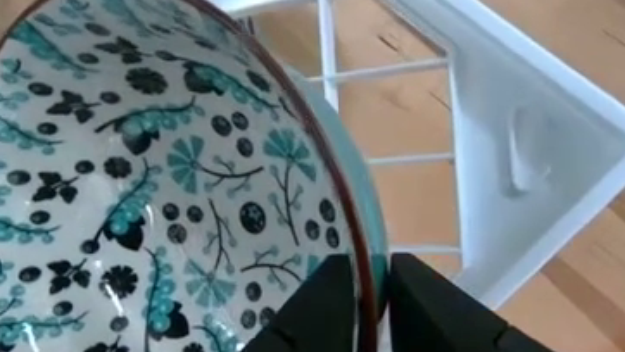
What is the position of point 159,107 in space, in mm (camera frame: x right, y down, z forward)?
(-40, -18, 148)

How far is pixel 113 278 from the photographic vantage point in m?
0.154

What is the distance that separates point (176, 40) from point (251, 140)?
0.099 feet

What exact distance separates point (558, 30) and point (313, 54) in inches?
5.19

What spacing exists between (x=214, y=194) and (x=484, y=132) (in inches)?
2.85

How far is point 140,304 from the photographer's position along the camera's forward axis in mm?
153

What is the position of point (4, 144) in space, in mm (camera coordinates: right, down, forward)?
(-79, -8, 144)

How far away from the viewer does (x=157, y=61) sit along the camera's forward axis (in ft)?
0.456

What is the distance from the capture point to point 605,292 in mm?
257

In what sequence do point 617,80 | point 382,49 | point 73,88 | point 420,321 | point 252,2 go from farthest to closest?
point 382,49 → point 617,80 → point 252,2 → point 73,88 → point 420,321

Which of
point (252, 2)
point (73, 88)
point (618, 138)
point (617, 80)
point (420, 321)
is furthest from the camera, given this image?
point (617, 80)

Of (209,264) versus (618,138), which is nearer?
(618,138)

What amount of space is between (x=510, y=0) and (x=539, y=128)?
172 mm

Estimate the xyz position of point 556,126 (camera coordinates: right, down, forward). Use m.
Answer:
(0.056, -0.011, 0.126)

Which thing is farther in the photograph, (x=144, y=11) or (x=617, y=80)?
(x=617, y=80)

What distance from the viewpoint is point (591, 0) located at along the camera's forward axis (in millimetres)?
259

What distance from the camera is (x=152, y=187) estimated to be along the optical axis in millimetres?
157

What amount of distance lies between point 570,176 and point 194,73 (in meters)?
0.093

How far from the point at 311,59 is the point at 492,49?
0.202 meters

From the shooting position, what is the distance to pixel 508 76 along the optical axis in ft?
0.431

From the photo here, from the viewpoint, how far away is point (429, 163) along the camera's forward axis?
0.295 metres

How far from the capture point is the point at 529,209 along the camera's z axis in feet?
0.428
